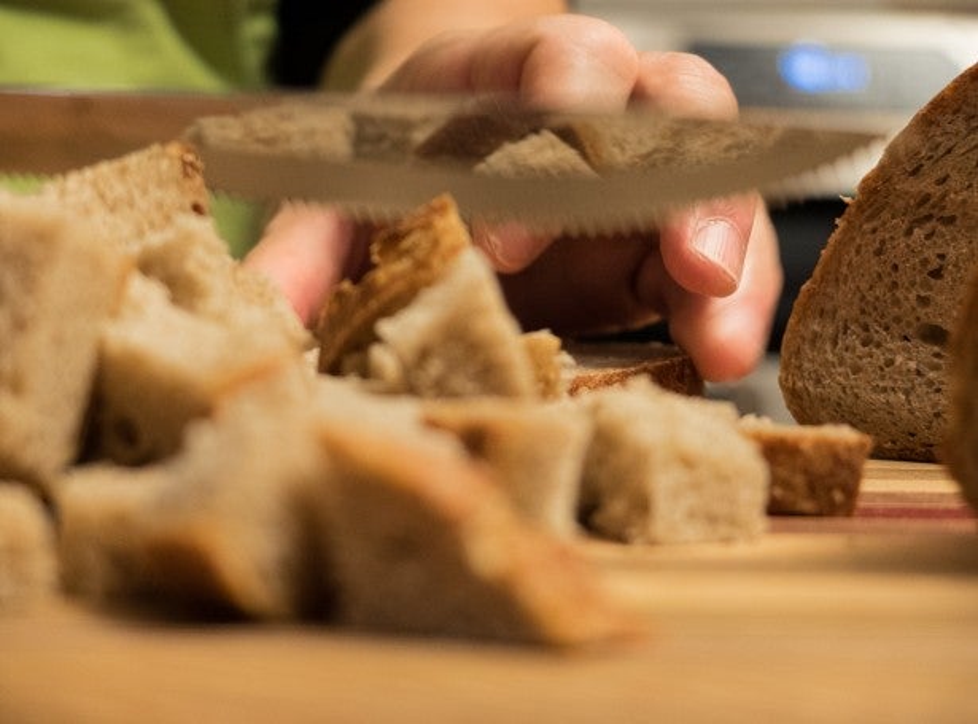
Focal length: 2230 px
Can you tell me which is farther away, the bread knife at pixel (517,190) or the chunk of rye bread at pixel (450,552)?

bread knife

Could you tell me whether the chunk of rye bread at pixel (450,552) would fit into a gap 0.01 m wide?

No.

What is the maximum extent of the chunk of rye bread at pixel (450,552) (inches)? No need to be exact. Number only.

2

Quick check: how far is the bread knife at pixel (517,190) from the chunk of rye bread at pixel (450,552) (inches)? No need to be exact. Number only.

7

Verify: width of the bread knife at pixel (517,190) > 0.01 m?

Yes.

